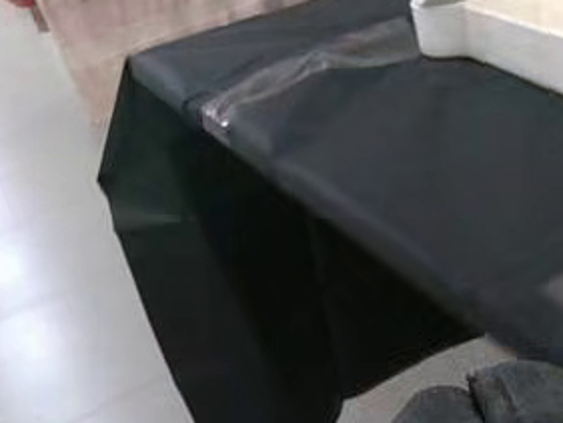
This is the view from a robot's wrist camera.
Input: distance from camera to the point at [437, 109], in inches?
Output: Close to 18.1 in.
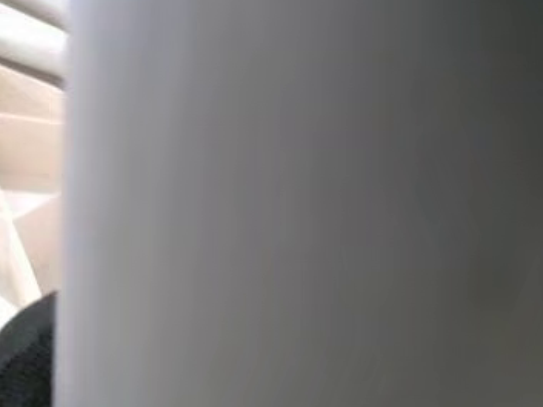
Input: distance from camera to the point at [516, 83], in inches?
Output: Close to 1.9 in.
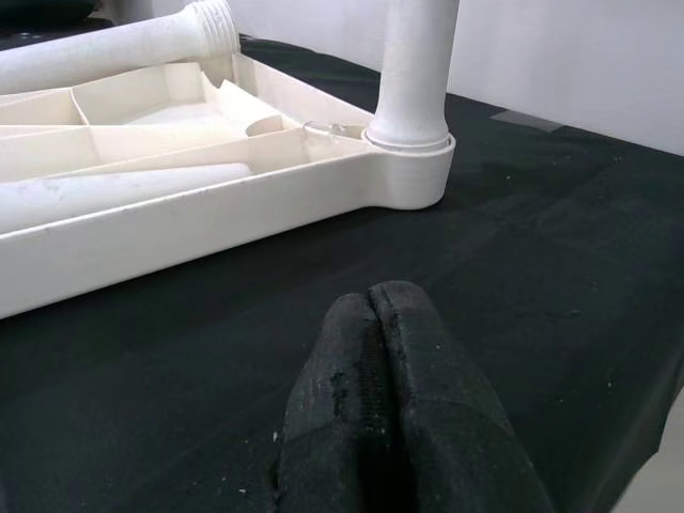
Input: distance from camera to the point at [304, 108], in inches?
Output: Close to 13.2 in.
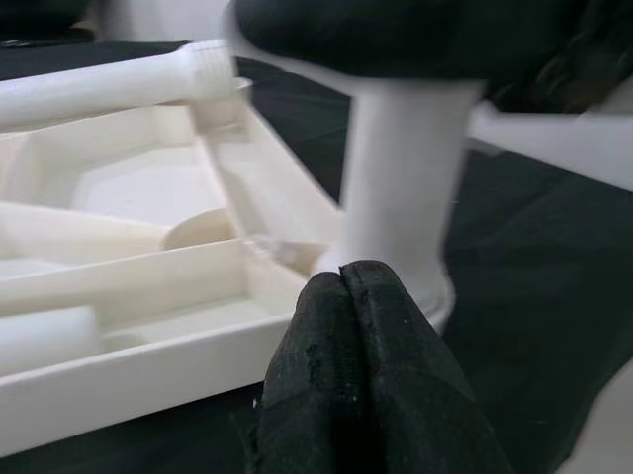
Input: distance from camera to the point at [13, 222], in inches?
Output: Close to 8.4 in.
